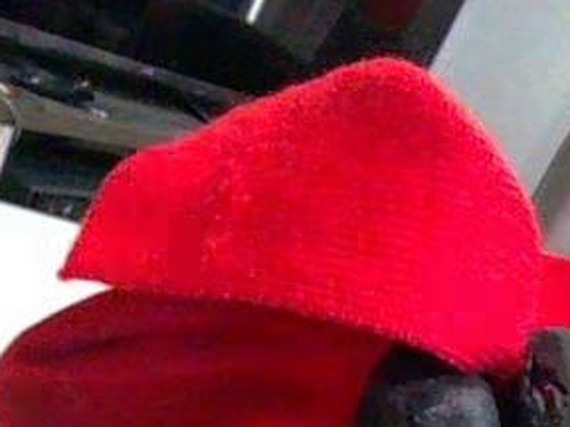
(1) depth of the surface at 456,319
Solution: Its depth is about 7.8 cm.
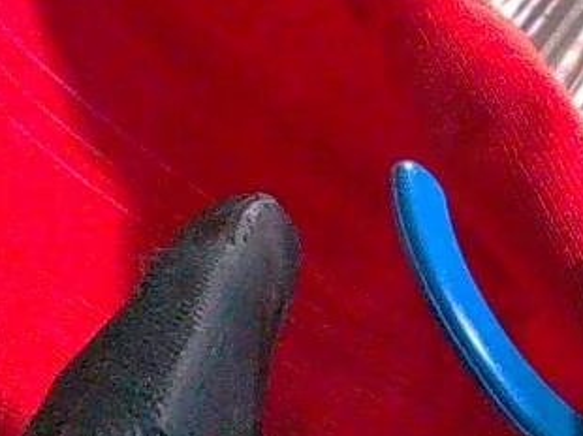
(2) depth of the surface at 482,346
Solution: Its depth is about 9.0 cm.
